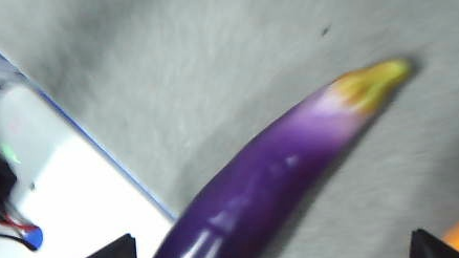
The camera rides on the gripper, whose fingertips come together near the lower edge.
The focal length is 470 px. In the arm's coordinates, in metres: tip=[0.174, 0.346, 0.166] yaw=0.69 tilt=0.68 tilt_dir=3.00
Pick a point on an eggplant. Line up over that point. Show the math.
Eggplant: pixel (265, 187)
Going straight down, the gripper lands at: (399, 219)
Offset right in the image ≈ -0.058 m
Offset up in the image ≈ 0.015 m
Image right, in the arm's axes = (cos(yaw), sin(yaw)) = (cos(0.69), sin(0.69)) = (0.771, 0.637)
Image up, in the arm's axes = (-sin(yaw), cos(yaw)) = (-0.637, 0.771)
Move = offset right × image right + offset up × image up = -0.058 × (0.771, 0.637) + 0.015 × (-0.637, 0.771) = (-0.054, -0.025) m
Target = tip + move = (0.174, 0.346) + (-0.054, -0.025) = (0.120, 0.321) m
Length of the move = √((-0.054)² + (-0.025)²) = 0.060 m
Lined up before the move (within 0.02 m)? 0.060 ≥ 0.02, so no
